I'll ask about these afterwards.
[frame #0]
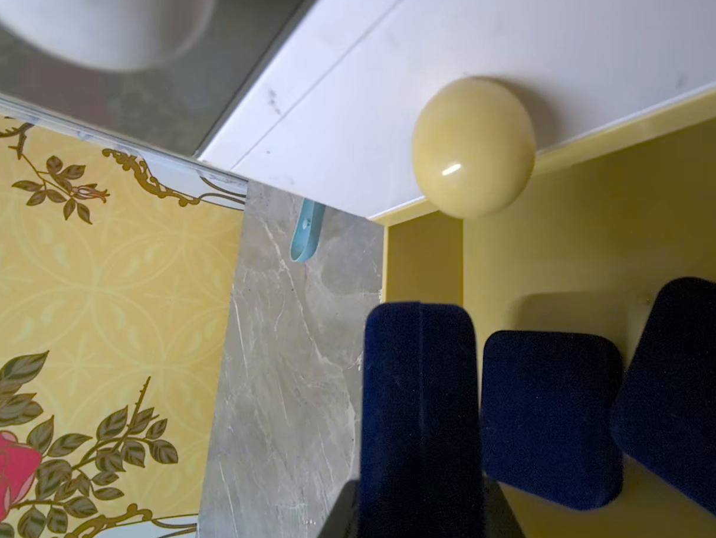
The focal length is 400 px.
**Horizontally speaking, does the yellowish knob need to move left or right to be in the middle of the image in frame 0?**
Left

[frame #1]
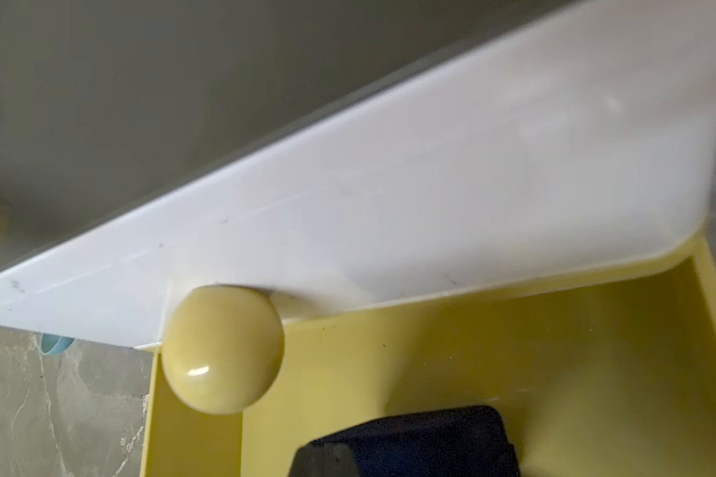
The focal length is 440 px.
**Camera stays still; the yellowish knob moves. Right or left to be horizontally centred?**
Right

